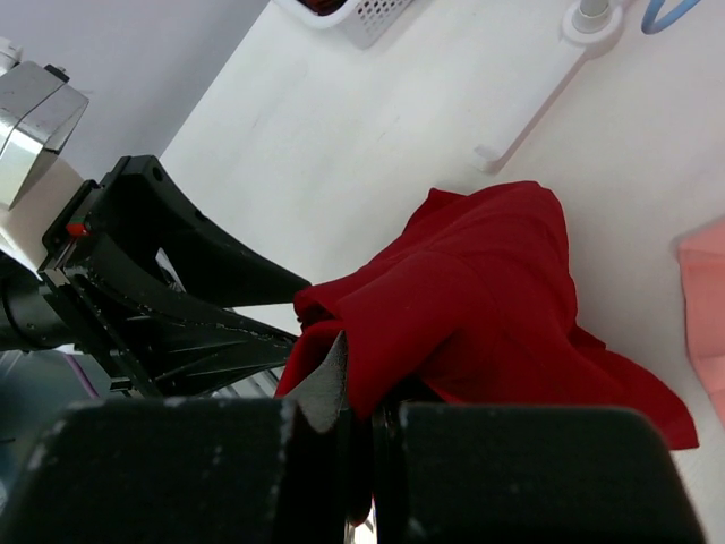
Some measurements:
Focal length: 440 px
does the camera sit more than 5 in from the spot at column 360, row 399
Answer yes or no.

no

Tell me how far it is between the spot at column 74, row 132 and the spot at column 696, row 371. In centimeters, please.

80.7 cm

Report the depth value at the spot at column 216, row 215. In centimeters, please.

62.2 cm

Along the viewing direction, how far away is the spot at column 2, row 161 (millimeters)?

160 mm

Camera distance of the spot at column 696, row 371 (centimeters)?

36.8 cm

